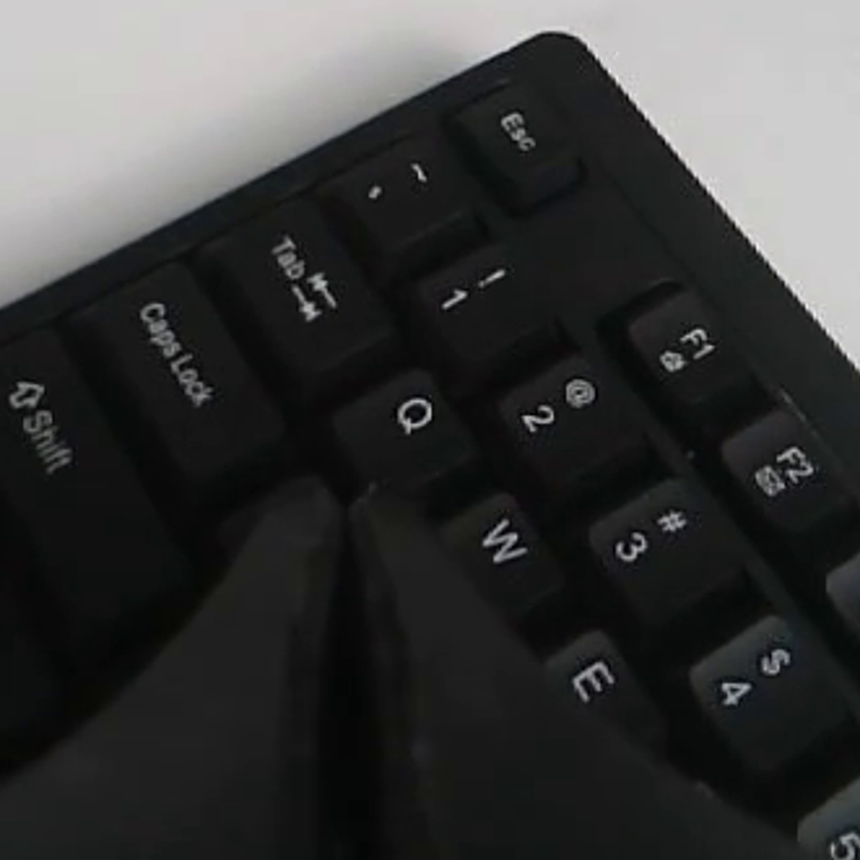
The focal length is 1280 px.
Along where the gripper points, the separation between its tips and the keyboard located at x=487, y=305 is 5.5 cm.
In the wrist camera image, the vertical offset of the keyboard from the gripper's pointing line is 1.4 cm up.
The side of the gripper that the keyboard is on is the right.
